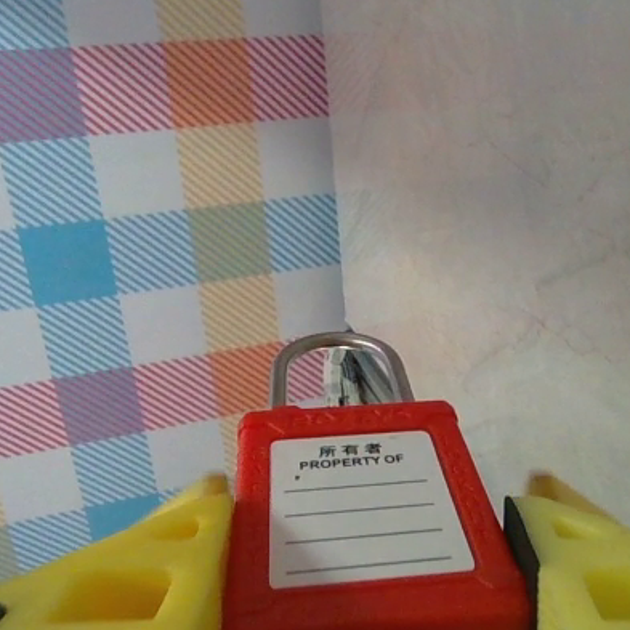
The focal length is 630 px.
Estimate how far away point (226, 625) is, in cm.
7.2
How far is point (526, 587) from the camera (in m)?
0.074
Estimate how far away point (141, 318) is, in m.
0.722
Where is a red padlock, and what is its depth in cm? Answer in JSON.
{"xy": [369, 550], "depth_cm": 8.2}
